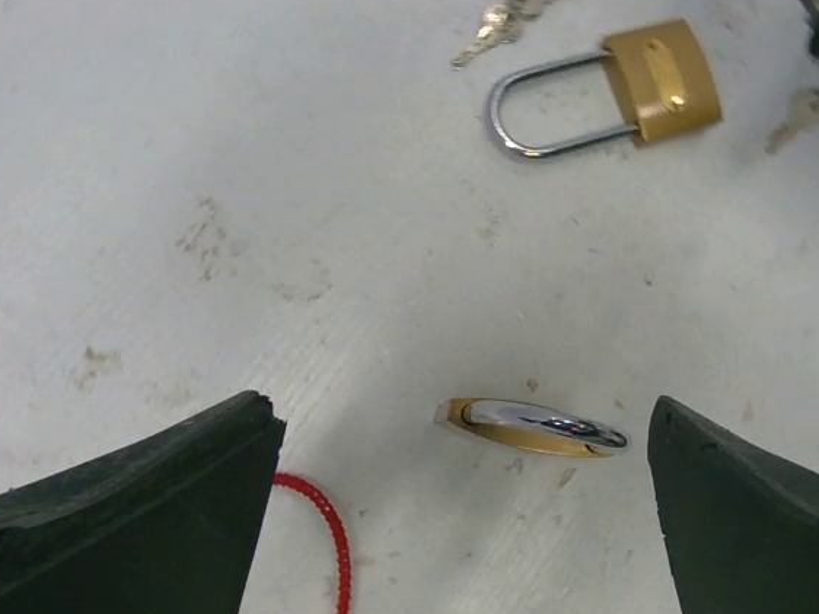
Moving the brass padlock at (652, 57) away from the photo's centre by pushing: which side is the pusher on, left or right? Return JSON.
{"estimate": "left"}
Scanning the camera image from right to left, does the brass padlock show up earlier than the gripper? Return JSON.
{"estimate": "yes"}
